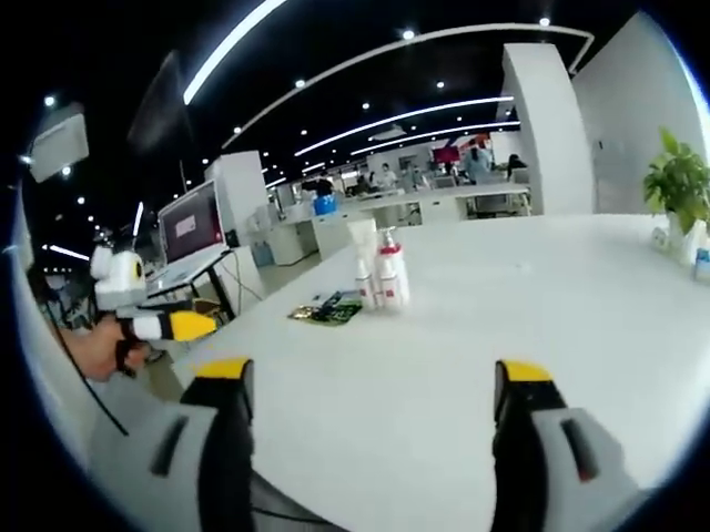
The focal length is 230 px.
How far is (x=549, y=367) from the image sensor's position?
0.149 m
